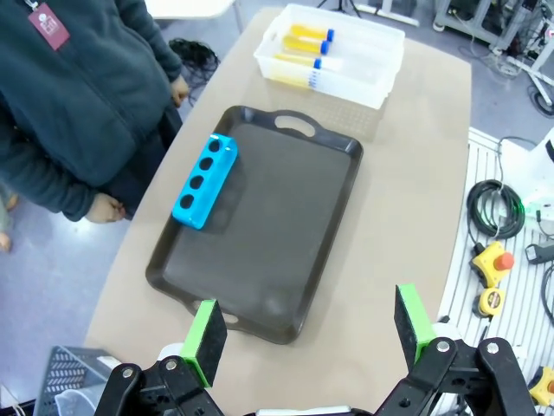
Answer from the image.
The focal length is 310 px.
<question>What distance is the spot at pixel (x=85, y=305) from the camera at?
A. 1.431 meters
B. 2.876 meters
C. 5.780 meters
D. 0.712 meters</question>
<answer>A</answer>
<question>What distance is the spot at pixel (x=451, y=86) from the camera at?
A. 0.205 meters
B. 0.361 meters
C. 0.636 meters</question>
<answer>C</answer>
<question>What distance is the spot at pixel (x=339, y=211) from the camera at?
A. 0.796 meters
B. 0.529 meters</question>
<answer>B</answer>
<question>What distance is the spot at pixel (x=390, y=233) from the camera at?
A. 0.981 meters
B. 0.540 meters</question>
<answer>B</answer>
<question>What distance is the spot at pixel (x=419, y=120) from the camera at?
A. 0.609 meters
B. 2.559 meters
C. 1.249 meters
D. 5.245 meters</question>
<answer>A</answer>
